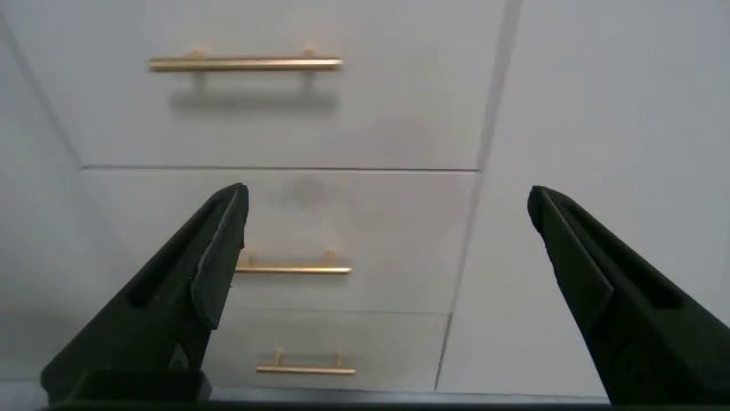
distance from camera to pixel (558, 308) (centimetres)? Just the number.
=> 53
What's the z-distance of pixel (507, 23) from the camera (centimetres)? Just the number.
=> 29
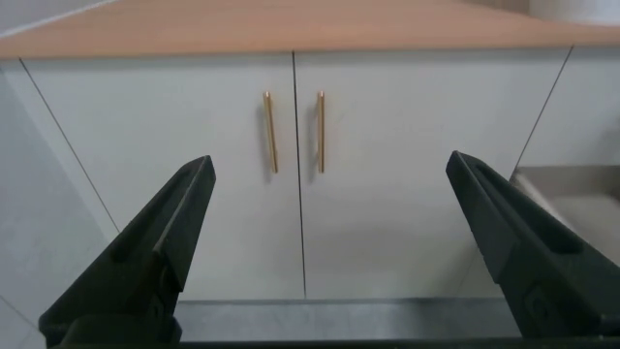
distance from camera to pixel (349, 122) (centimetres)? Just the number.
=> 53
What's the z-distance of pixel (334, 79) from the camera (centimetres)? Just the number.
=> 48
